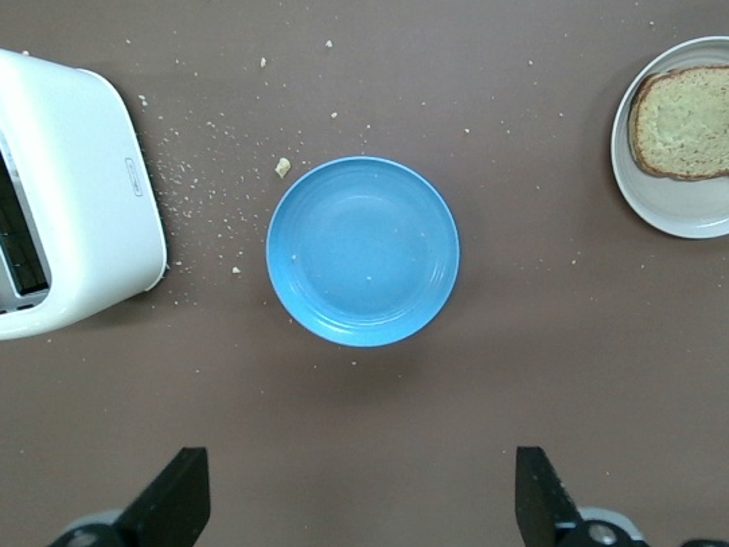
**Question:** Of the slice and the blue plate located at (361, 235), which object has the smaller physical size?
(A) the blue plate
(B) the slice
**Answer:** (B)

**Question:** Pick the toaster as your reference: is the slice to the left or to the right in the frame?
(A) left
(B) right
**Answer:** (B)

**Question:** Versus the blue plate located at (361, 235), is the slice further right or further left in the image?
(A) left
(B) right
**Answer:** (B)

